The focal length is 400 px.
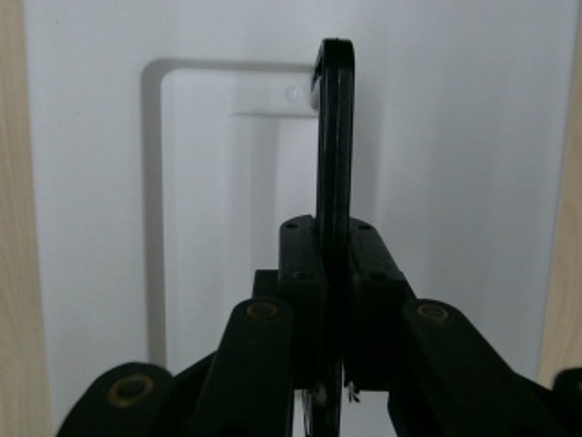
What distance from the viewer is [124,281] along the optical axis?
0.911 feet

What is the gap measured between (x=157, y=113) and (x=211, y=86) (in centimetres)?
4.0

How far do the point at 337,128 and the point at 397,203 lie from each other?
8.32 inches

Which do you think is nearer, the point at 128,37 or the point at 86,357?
the point at 128,37

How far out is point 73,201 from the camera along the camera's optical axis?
264 mm

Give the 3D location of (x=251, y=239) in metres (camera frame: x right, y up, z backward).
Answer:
(-0.028, -0.015, -0.278)

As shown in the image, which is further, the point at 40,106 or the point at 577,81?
the point at 577,81

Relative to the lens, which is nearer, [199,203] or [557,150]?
[199,203]

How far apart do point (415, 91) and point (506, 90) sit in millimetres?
68

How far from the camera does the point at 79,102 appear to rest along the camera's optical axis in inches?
9.99

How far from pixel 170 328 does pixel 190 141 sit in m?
0.136

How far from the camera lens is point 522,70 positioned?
0.926 ft

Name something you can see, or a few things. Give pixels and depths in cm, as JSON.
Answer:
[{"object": "handle", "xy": [333, 137], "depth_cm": 8.9}, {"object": "white lid", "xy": [464, 182], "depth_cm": 29.2}]

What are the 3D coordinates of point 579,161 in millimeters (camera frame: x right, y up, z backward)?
(219, 44, -302)

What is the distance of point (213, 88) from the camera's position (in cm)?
25.9

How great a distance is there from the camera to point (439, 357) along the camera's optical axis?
0.062 metres

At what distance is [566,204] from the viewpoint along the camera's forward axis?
0.307m

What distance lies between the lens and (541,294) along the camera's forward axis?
0.315 meters
